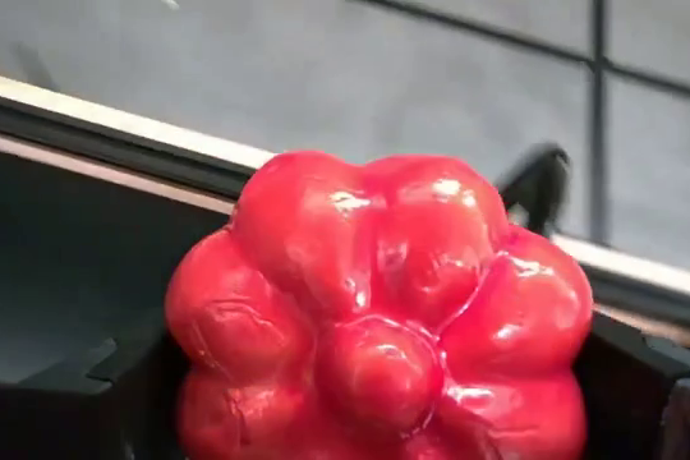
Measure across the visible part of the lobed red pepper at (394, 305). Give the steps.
Actual size ≈ 7.8 cm
Edges: (166, 305), (590, 305)
Size in pixels = 590 - 166 = 424 px
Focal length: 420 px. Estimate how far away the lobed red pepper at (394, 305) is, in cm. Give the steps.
Depth = focal length * actual size / size in pixels = 420 * 7.8 / 424 = 7.7 cm
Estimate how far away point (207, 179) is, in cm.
25.8
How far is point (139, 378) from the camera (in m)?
0.063
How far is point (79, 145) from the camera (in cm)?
25.9
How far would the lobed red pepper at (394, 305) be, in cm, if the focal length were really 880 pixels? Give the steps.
Depth = focal length * actual size / size in pixels = 880 * 7.8 / 424 = 16.2 cm
